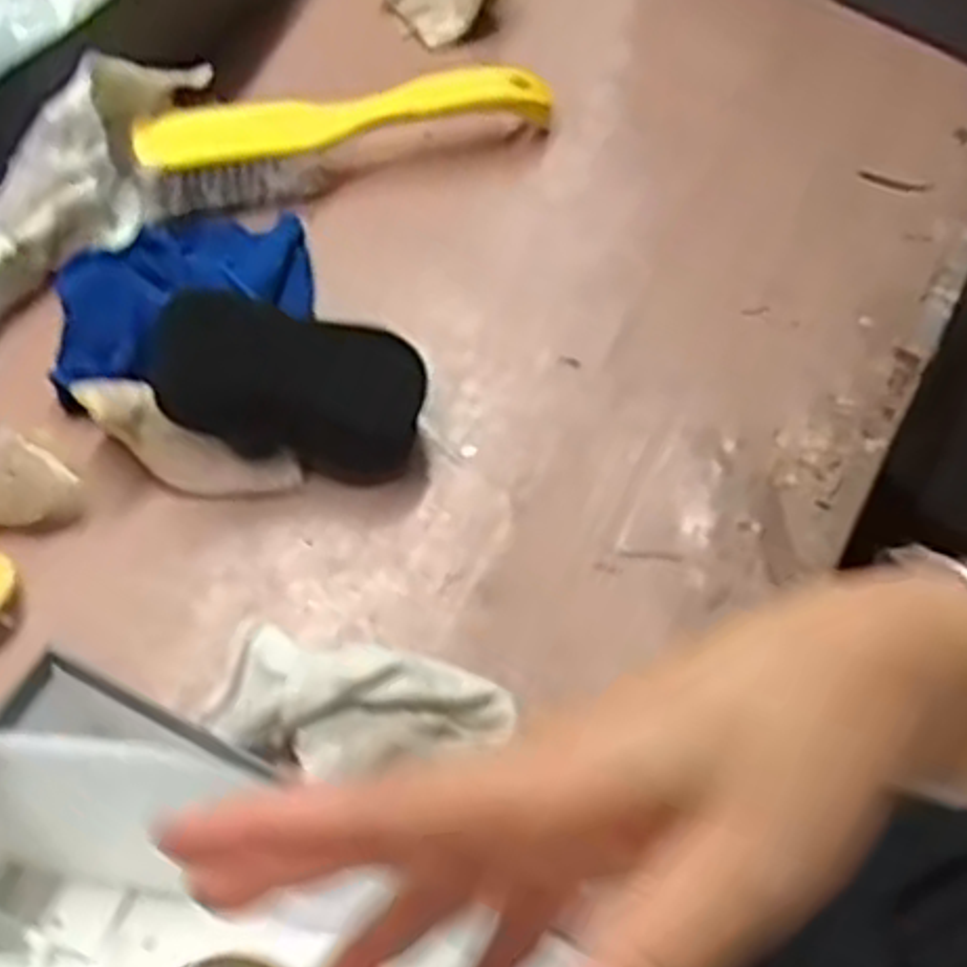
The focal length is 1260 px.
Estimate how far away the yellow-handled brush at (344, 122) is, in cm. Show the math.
Edge pixels: (135, 165), (552, 103)
Physical span across the view ≈ 22.6 cm
Span in the image = √((552 − 135)² + (165 − 103)²) = 422 px
Depth = focal length × physical span ÷ span in the image = 1260 × 22.6 ÷ 422 = 67.5 cm
